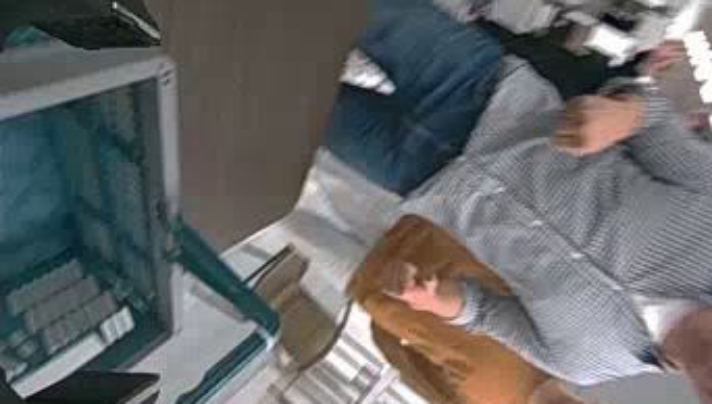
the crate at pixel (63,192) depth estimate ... 43.1 cm
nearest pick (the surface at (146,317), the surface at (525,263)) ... the surface at (146,317)
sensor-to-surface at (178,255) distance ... 35.0 cm
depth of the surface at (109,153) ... 33.8 cm
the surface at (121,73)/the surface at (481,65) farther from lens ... the surface at (481,65)
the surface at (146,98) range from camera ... 27.5 cm
